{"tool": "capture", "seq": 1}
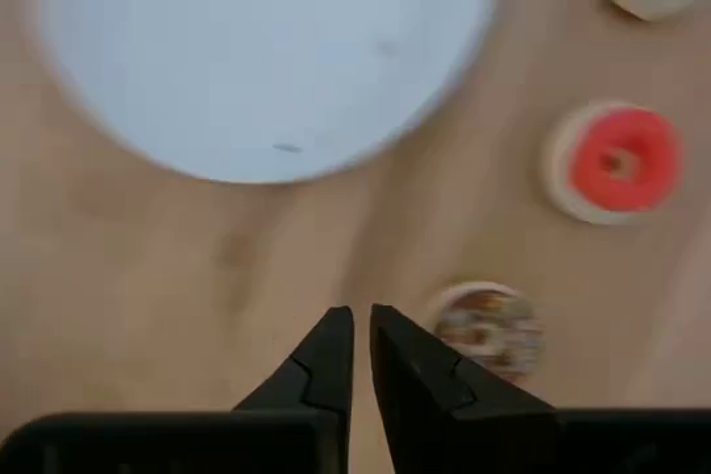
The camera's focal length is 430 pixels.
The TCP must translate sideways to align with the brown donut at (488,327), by 6 cm right.
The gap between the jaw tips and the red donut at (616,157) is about 13 cm.
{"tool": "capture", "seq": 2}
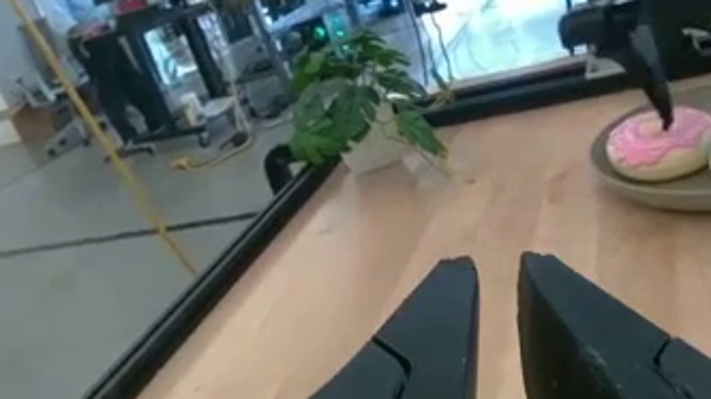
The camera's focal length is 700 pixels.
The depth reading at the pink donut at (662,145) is 49 cm.
